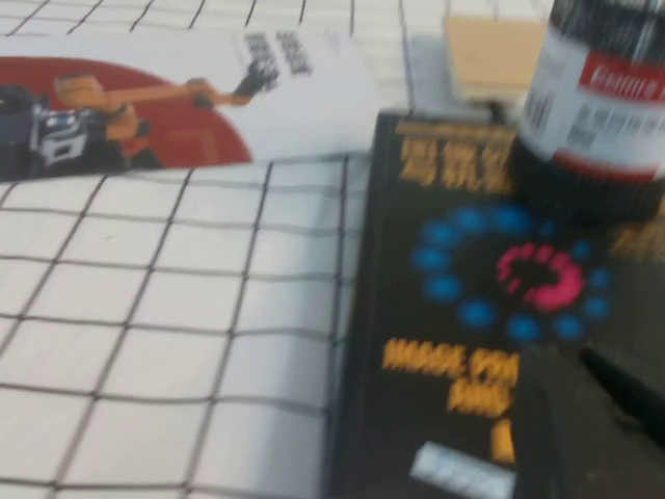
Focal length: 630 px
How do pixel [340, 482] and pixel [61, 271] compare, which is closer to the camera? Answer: pixel [340, 482]
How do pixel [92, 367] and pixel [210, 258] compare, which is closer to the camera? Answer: pixel [92, 367]
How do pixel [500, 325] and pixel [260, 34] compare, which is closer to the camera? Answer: pixel [500, 325]
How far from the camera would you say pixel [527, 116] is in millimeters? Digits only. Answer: 317
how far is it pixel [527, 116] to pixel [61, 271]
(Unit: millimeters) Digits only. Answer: 244
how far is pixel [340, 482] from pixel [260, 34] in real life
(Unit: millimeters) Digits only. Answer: 438
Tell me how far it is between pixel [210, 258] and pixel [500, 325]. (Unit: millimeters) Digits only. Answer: 153
